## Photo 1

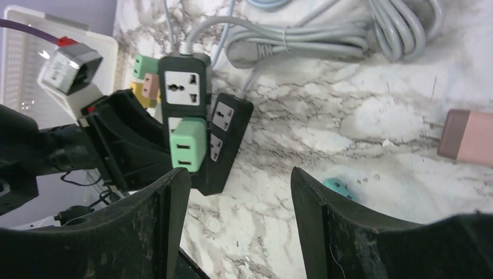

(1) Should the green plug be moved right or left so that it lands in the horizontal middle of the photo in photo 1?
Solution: Right.
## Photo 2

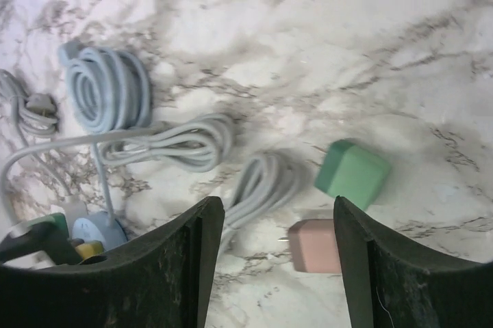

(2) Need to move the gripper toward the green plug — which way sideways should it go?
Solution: Right.
